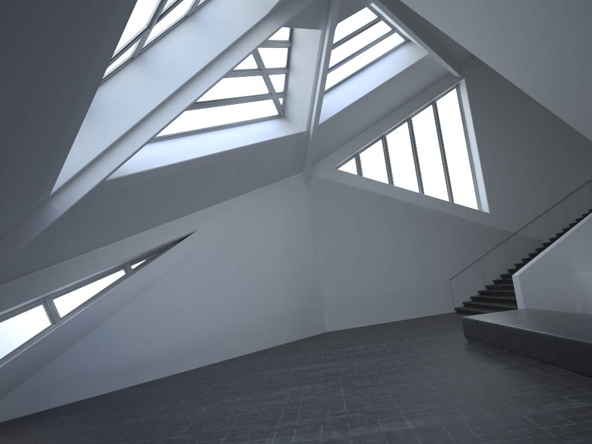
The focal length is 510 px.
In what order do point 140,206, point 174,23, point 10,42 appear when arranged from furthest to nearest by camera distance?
point 140,206, point 174,23, point 10,42

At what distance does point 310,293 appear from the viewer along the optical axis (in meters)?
18.3

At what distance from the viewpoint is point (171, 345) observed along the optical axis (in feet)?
41.7

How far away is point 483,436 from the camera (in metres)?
4.95

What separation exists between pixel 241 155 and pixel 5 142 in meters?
10.6

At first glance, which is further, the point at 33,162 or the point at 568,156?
the point at 568,156

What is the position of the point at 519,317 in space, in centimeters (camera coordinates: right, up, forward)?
(420, -180, 964)

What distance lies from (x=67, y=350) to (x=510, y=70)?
1298 centimetres

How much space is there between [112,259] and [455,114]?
16056mm

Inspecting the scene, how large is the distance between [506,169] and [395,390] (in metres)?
16.6

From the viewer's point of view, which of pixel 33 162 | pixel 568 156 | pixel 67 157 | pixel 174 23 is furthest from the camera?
pixel 568 156

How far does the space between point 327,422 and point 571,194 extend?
1992 centimetres

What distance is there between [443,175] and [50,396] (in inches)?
661

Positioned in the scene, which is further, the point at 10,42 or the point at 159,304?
the point at 159,304

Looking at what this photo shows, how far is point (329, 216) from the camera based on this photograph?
1943 centimetres

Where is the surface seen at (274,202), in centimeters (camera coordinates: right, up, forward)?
(-74, 66, 1749)

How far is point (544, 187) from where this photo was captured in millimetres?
21844

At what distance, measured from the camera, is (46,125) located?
16.3 ft

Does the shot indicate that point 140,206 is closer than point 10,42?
No

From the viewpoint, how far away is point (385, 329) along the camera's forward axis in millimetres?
16810

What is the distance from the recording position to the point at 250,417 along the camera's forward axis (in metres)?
7.00

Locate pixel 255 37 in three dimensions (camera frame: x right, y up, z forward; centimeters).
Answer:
(-95, 429, 1190)

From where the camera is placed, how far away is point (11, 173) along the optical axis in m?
5.61
